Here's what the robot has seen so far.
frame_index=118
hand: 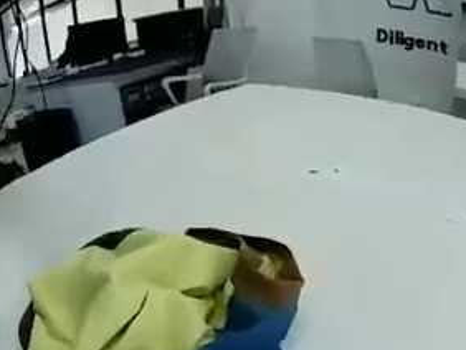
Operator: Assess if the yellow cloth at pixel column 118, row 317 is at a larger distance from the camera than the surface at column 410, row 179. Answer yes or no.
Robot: no
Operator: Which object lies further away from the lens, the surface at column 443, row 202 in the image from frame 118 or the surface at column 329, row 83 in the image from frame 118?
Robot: surface at column 329, row 83 in the image from frame 118
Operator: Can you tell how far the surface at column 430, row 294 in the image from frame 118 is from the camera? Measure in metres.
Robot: 0.259
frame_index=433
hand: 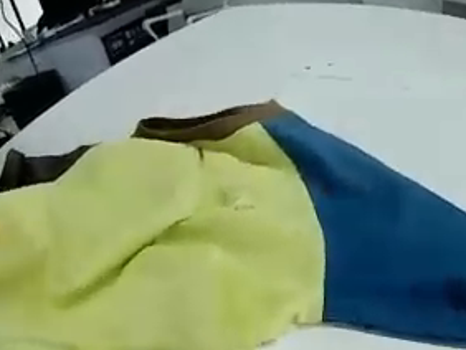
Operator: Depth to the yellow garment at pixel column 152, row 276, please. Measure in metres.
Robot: 0.200
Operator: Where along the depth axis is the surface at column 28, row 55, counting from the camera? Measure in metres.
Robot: 2.265
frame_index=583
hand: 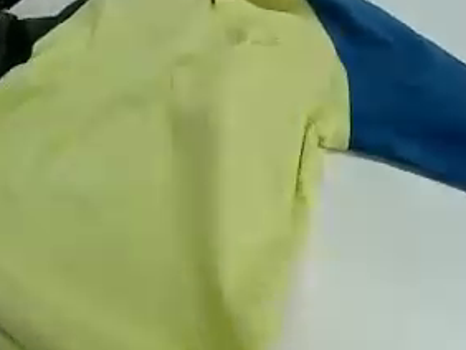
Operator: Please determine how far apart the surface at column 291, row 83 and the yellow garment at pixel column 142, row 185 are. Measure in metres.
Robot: 0.101
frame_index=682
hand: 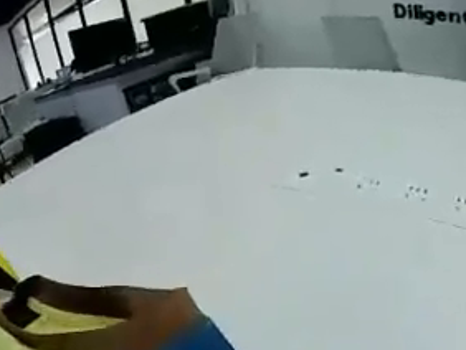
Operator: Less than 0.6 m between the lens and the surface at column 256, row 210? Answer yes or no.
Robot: yes
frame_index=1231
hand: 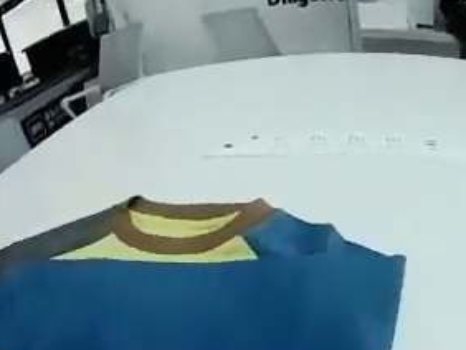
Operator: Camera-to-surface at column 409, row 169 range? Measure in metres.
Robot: 0.349
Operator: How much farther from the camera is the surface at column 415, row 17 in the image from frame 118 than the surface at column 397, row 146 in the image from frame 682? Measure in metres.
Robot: 1.747
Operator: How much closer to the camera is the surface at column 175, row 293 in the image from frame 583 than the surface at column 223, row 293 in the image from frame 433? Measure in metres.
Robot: 0.047
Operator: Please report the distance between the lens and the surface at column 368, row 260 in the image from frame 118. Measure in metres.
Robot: 0.309
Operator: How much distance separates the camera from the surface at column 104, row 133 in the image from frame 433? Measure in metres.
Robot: 0.453
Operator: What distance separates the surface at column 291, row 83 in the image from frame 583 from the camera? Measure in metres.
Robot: 0.195
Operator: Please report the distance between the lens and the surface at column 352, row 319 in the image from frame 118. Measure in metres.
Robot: 0.244
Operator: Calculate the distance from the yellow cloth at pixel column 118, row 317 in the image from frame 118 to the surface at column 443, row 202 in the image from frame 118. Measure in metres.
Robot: 0.419
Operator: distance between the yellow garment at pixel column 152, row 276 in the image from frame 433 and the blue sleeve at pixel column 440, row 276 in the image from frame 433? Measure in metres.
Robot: 0.175
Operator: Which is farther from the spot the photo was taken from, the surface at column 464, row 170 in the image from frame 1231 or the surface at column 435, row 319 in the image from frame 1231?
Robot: surface at column 464, row 170 in the image from frame 1231
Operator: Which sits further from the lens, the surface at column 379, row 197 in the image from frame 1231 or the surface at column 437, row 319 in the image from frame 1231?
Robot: surface at column 379, row 197 in the image from frame 1231
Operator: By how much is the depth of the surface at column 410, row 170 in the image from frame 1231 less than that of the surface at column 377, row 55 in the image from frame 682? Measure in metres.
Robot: 1.359
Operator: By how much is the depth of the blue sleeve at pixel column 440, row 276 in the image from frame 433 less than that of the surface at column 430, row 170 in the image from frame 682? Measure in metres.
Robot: 0.118
